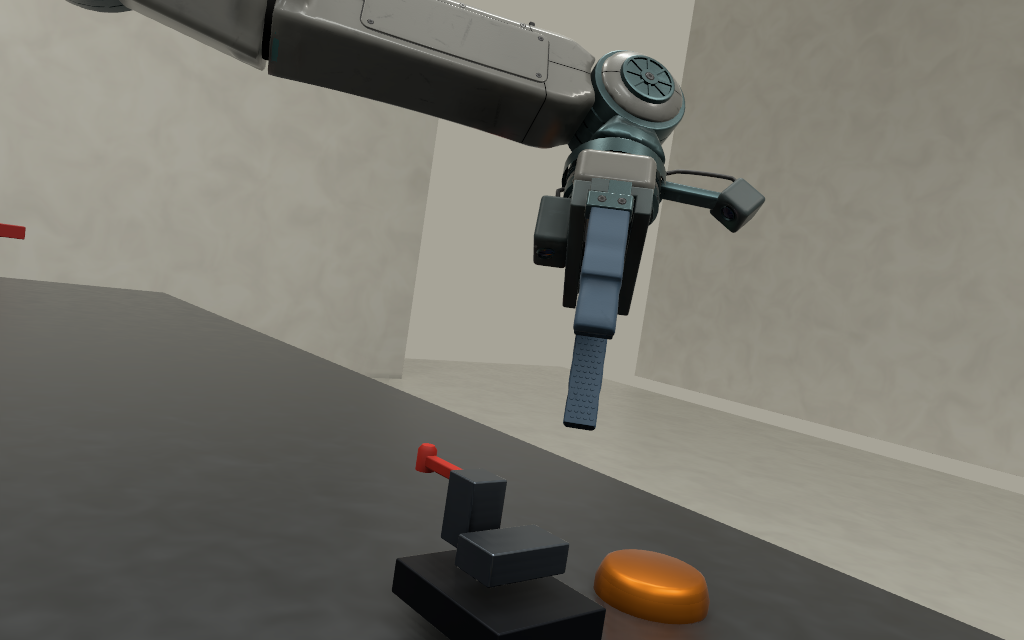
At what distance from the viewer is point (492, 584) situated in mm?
558

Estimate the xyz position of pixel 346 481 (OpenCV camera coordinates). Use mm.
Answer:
(-211, 206, 961)

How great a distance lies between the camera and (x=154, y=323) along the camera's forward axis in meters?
2.175

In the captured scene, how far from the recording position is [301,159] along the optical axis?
6594 millimetres

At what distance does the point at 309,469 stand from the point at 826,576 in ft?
2.130

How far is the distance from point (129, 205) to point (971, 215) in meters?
7.968

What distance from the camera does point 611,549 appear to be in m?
0.857

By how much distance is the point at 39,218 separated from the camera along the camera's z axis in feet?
17.839

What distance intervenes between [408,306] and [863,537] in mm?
4600

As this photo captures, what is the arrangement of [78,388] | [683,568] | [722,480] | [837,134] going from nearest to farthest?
[683,568] → [78,388] → [722,480] → [837,134]

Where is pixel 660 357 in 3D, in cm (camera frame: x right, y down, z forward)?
(212.4, 53.6, 1077.5)

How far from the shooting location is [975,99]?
786.6 cm

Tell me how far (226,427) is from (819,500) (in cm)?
479.3

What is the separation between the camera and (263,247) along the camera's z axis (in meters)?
6.492

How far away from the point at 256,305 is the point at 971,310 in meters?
7.041

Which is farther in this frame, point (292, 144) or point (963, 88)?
point (963, 88)

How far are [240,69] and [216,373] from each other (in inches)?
210.28

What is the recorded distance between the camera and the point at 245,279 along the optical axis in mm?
6434

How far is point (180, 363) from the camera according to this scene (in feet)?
5.273

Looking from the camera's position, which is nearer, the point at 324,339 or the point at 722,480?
the point at 722,480

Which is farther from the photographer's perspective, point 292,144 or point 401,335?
point 401,335

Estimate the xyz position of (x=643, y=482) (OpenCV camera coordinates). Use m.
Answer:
(0.847, 1.047, 4.852)

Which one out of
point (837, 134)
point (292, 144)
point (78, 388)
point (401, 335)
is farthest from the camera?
point (837, 134)
